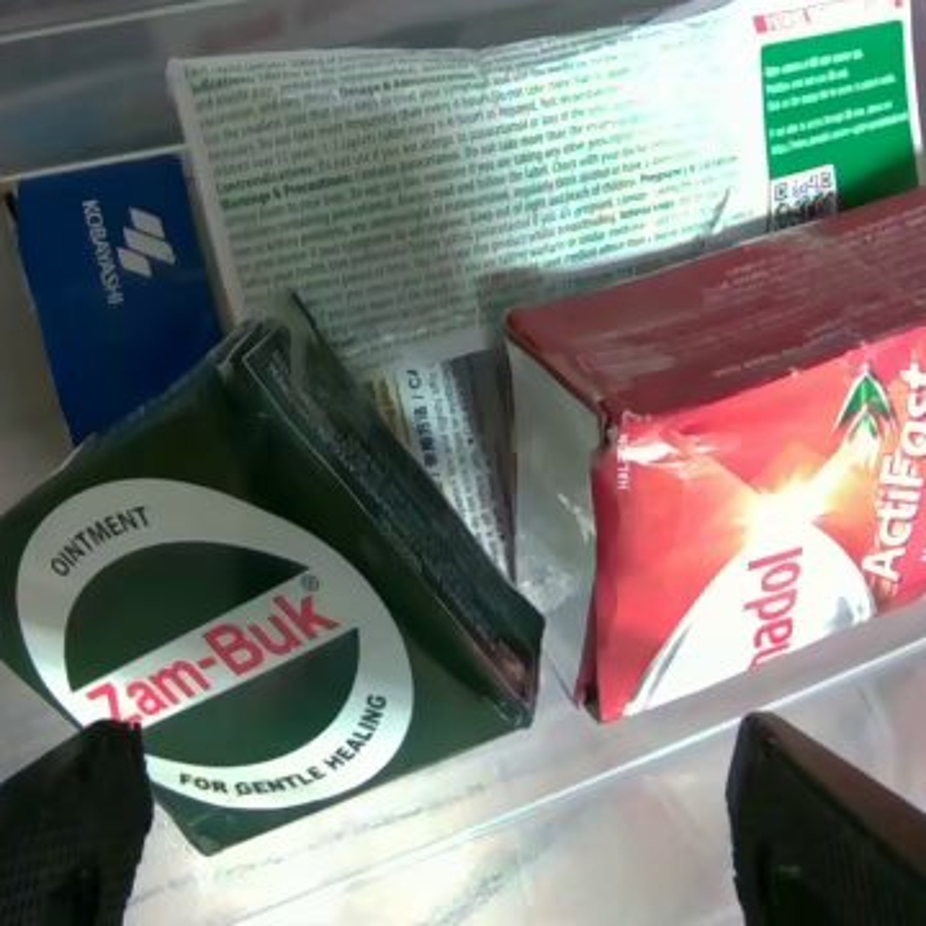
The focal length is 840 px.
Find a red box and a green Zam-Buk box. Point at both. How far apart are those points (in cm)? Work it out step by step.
Red box: pixel (803, 389), depth ≈ 10.7 cm
Green Zam-Buk box: pixel (237, 592), depth ≈ 10.3 cm
Difference across the image ≈ 7.6 cm
Depth difference = 10.7 - 10.3 = 0.4 cm
Distance = sqrt(difference across the image^2 + depth difference^2) = sqrt(7.6^2 + 0.4^2) = 7.6 cm
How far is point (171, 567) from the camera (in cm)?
10.2
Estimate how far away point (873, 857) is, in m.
0.066
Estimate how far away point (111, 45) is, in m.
0.164
